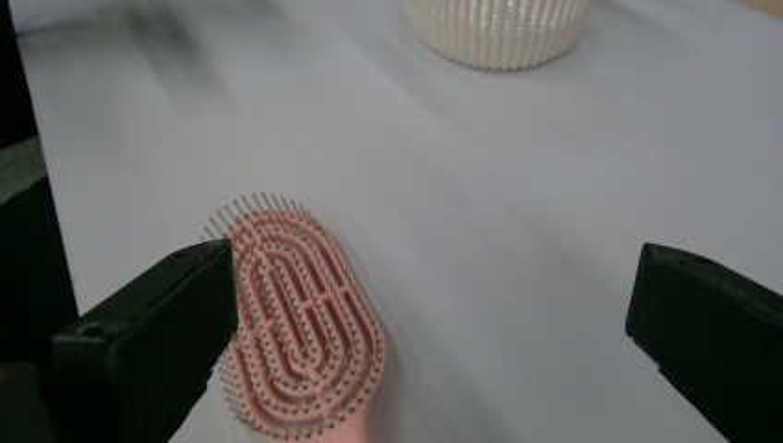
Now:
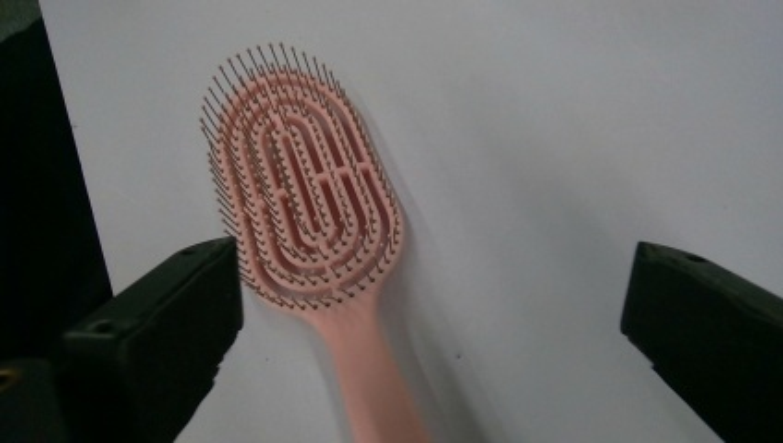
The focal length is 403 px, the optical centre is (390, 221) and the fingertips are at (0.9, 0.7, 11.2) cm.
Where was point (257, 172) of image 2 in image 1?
[247, 307]
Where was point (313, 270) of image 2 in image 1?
[304, 399]
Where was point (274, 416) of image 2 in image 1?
out of view
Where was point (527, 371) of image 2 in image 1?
out of view
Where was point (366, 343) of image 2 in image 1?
out of view
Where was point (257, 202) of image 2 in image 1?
[248, 335]
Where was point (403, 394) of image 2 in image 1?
out of view
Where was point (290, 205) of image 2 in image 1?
[279, 335]
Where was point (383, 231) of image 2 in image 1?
[366, 351]
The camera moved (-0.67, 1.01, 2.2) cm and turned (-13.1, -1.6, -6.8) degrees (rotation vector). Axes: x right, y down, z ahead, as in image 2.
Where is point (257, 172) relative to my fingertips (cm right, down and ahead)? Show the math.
Match in image 1: (247, 307)
Lens distortion: small
Corrected for the turn = (247, 307) rotated by (13.1, 1.6, 6.8) degrees = (258, 197)
Shift in y = 197 - 172 = 25 px
Pixels from centre = 197 - 221 = -24 px
Depth = (focal length * move down - pixels from centre * move ahead) / shift = (403 * 1.01 - (-24) * 2.2) / 25 = (407.03 - (-52.8)) / 25 = 459.83 / 25 = 18.4 cm
Right of the camera = (x - centre x) * depth / focal length = (257 - 390) * 18.4 / 403 = -6.1 cm
Down from the camera = (y - centre y) * depth / focal length = (172 - 221) * 18.4 / 403 = -2.2 cm
From the fingertips = (right, down, depth) - fingertips = (-6.1, -2.2, 18.4) - (0.9, 0.7, 11.2) = (-7.0, -2.9, 7.2) cm
Between the fingers? no
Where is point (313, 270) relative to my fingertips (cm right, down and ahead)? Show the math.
Match in image 1: (304, 399)
Lens distortion: small, but the shift is too small to rely on once the turn is undone
Depth: about 15.7 cm
Right of the camera = (x - centre x) * depth / focal length = (313 - 390) * 15.7 / 403 = -3.0 cm
Down from the camera = (y - centre y) * depth / focal length = (270 - 221) * 15.7 / 403 = 1.9 cm
From the fingertips = (right, down, depth) - fingertips = (-3.0, 1.9, 15.7) - (0.9, 0.7, 11.2) = (-3.9, 1.2, 4.5) cm
Between the fingers? no
